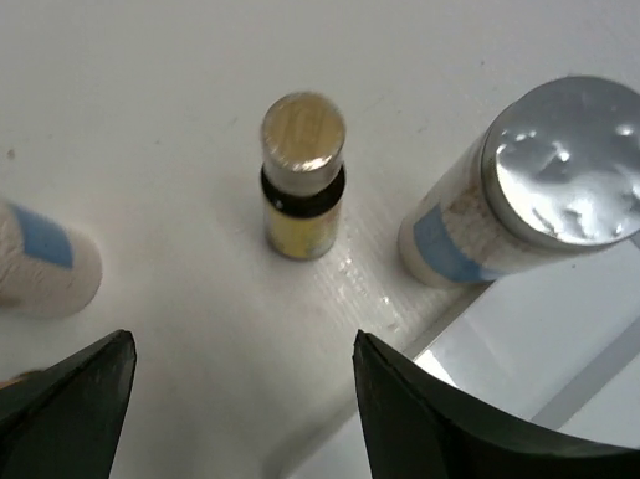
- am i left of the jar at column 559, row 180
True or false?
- true
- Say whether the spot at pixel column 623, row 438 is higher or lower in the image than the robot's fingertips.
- lower
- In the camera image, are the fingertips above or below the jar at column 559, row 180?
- below
